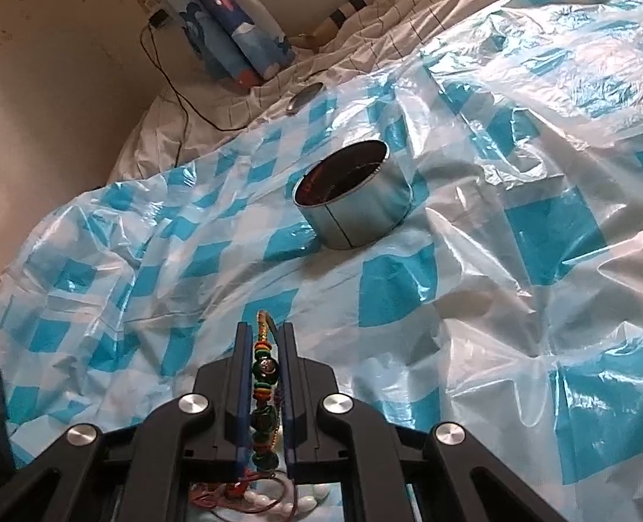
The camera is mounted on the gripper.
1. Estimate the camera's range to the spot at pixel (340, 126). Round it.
Approximately 49 centimetres.
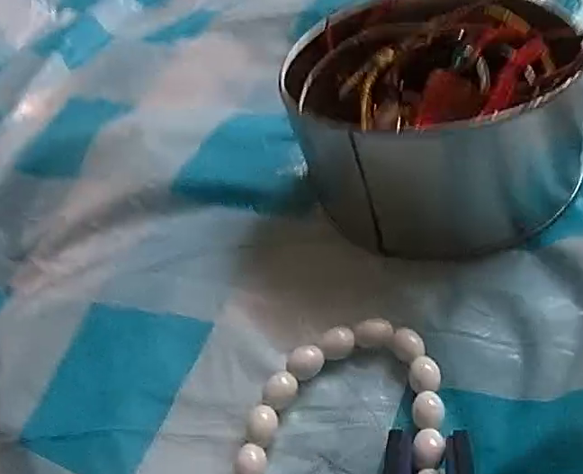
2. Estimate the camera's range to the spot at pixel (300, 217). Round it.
Approximately 19 centimetres.
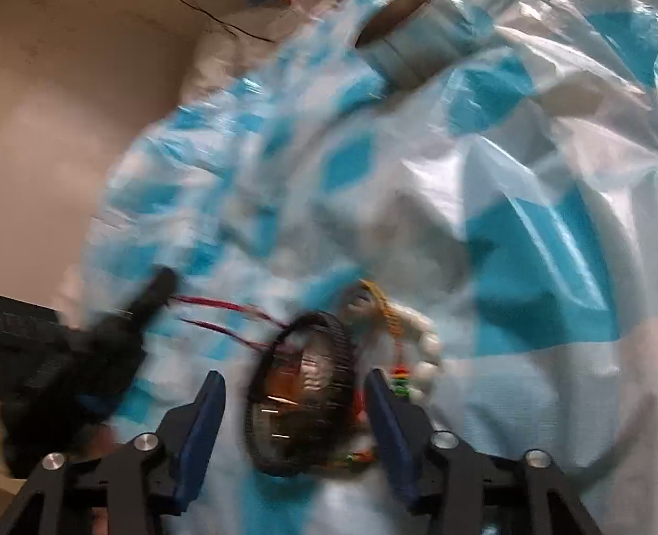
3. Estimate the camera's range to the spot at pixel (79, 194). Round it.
Approximately 68 centimetres.
